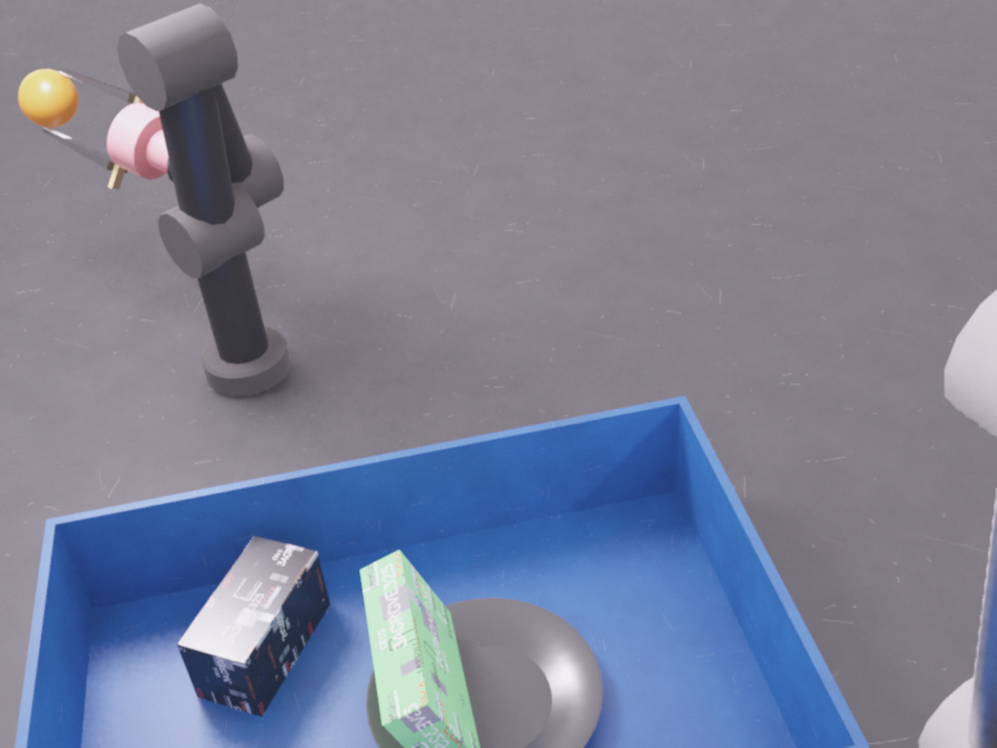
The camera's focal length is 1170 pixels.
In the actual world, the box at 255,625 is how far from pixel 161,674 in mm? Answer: 128 millimetres.
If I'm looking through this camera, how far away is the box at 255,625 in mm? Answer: 993 millimetres.
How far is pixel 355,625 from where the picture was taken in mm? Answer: 1080 millimetres.
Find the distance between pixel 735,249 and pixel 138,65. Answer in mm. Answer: 783 millimetres.
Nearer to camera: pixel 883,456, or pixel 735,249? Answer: Pixel 883,456.
